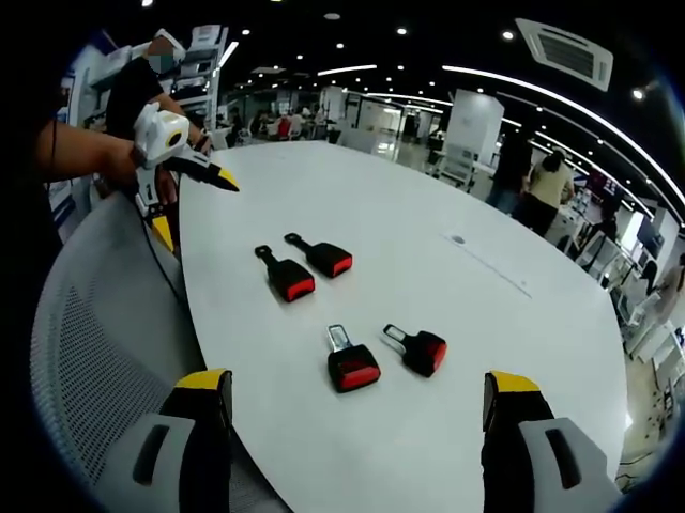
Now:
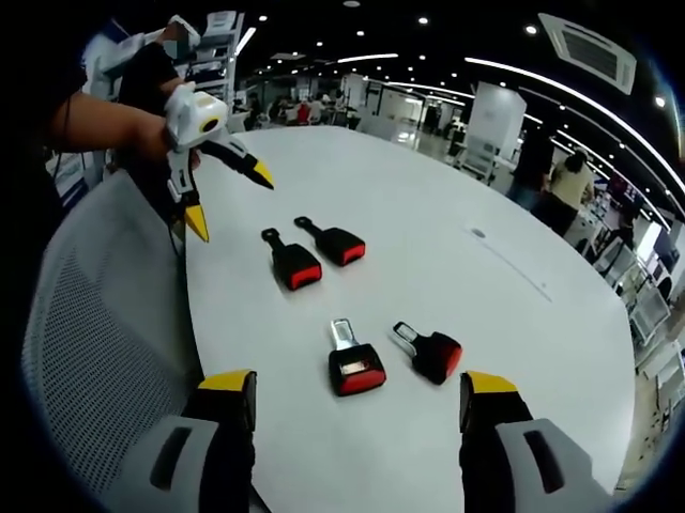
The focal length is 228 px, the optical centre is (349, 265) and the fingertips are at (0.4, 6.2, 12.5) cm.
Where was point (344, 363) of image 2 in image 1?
[342, 363]
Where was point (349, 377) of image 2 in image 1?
[347, 375]
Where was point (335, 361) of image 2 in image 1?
[334, 362]
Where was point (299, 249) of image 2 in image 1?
[291, 264]
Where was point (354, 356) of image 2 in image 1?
[351, 356]
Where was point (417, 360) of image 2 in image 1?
[407, 357]
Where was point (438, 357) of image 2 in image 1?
[425, 353]
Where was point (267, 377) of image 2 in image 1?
[267, 380]
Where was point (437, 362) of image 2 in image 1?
[425, 358]
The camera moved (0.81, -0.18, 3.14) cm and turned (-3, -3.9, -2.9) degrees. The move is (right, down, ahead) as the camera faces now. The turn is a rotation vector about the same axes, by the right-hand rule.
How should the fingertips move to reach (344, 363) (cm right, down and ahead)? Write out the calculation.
In image 1: (342, 363)
Lens distortion: small
Without the rotation = (342, 363) rotated by (3, 3.9, 2.9) degrees = (353, 349)
Shift in y = 349 - 363 = -14 px
Pixels from centre = 349 - 265 = 84 px
Depth = (focal length * move down - pixels from centre * move ahead) / shift = (228 * (-0.18) - 84 * 3.14) / (-14) = (-41.04 - 263.76) / (-14) = -304.8 / (-14) = 21.8 cm
Right of the camera ≈ -0.5 cm
Down from the camera ≈ 10.0 cm
Offset = (right, down, depth) - fingertips = (-0.5, 10.0, 21.8) - (0.4, 6.2, 12.5) = (-0.9, 3.8, 9.3) cm
Between the fingers? no
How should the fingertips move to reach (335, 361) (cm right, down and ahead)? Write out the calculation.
In image 1: (334, 362)
Lens distortion: small
Without the rotation = (334, 362) rotated by (3, 3.9, 2.9) degrees = (345, 347)
Shift in y = 347 - 361 = -14 px
Pixels from centre = 347 - 265 = 82 px
Depth = (focal length * move down - pixels from centre * move ahead) / shift = (228 * (-0.18) - 82 * 3.14) / (-14) = (-41.04 - 257.48) / (-14) = -298.52 / (-14) = 21.3 cm
Right of the camera ≈ -1.4 cm
Down from the camera ≈ 9.6 cm
Offset = (right, down, depth) - fingertips = (-1.4, 9.6, 21.3) - (0.4, 6.2, 12.5) = (-1.8, 3.4, 8.8) cm
Between the fingers? no
